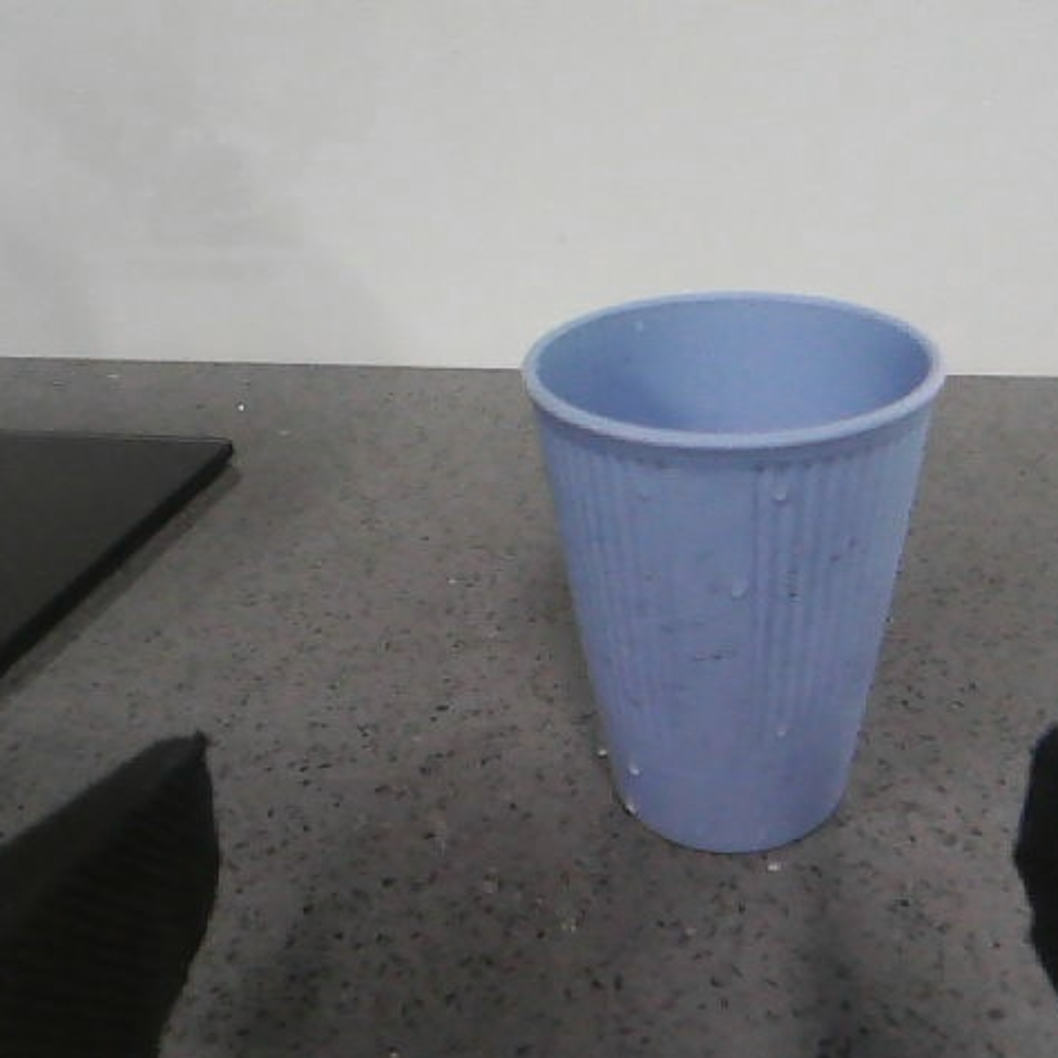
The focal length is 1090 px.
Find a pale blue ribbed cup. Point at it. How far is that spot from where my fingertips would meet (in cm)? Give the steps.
Where the fingertips would meet: at (640, 809), depth ≈ 11.7 cm
Pale blue ribbed cup: at (731, 436), depth ≈ 18.0 cm
Forward = object depth - fingertip depth = 18.0 - 11.7 = 6.3 cm
Right of the fingertips ≈ 1.5 cm
Down from the fingertips ≈ -4.4 cm
Distance = √(forward² + right² + down²) = √(6.3² + 1.5² + (-4.4)²) = 7.8 cm
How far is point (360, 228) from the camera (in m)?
0.492
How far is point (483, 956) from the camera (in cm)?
22.1
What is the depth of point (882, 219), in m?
0.455
